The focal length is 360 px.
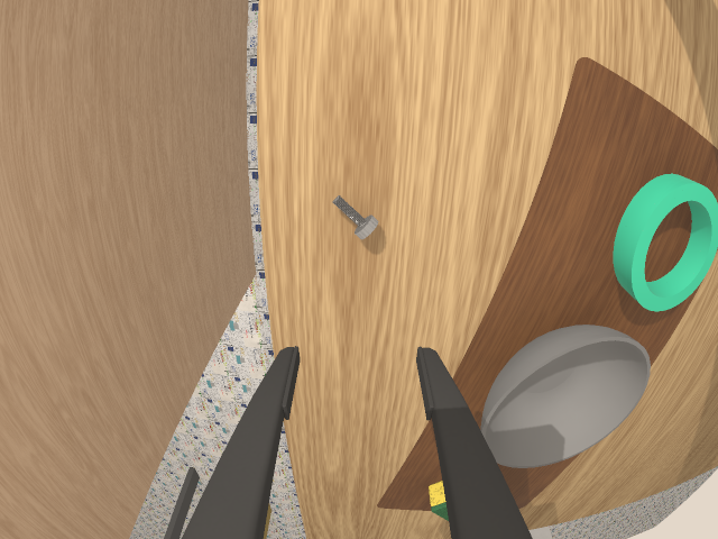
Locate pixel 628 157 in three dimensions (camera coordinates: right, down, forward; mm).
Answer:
(176, -73, 180)

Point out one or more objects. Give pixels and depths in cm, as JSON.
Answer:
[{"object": "bolt", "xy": [361, 221], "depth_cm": 19.8}, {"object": "bowl", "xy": [563, 394], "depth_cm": 26.5}]

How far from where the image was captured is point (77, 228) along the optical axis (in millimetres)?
352

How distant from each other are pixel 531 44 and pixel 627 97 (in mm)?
75

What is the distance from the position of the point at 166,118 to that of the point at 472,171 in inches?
22.55

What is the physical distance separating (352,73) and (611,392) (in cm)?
30.3

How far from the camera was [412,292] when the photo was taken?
22.9 cm

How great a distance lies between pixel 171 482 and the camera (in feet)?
6.544

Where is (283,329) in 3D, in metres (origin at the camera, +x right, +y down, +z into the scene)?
(-0.053, 0.042, 0.245)

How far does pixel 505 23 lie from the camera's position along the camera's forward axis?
152 mm

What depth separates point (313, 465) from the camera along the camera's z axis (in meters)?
0.325

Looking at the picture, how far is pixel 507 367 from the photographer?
0.713 feet

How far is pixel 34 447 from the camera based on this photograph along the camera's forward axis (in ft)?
0.814

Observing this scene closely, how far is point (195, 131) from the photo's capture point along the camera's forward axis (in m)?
0.659

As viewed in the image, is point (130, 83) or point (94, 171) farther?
point (130, 83)

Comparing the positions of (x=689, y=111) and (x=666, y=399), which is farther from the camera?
(x=666, y=399)

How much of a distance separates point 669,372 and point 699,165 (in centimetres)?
22.2

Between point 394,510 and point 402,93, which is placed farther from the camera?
point 394,510
